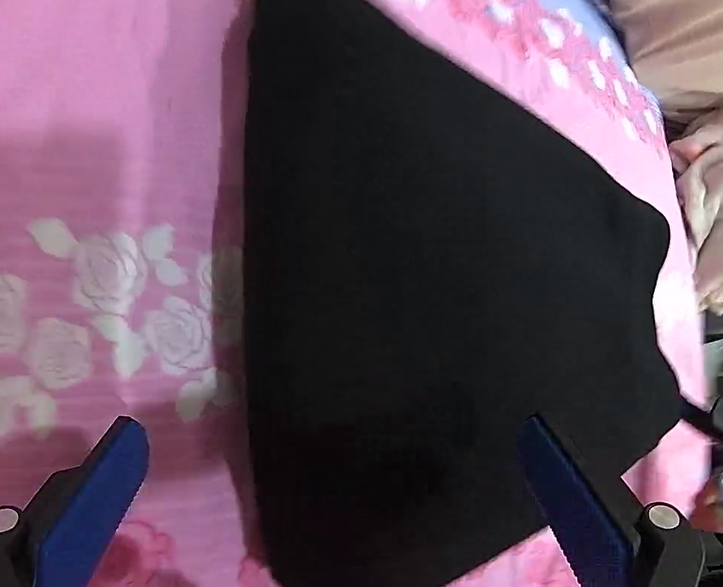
> Estimate the distance between the camera and point (x=205, y=507). Use cm. Just the number.
12.6
> Tell me the distance between point (x=65, y=297) and point (x=691, y=303). Use cm. Just the number.
67.6
> Pick the nearer of point (x=4, y=238) and point (x=384, y=280).
point (x=4, y=238)
> Point (x=338, y=504): more than 20 cm from the lens or not? (Y/N)
N.
> What is the direct line distance between point (x=205, y=507) and point (x=338, y=504), in cm? Just the number.
4.1
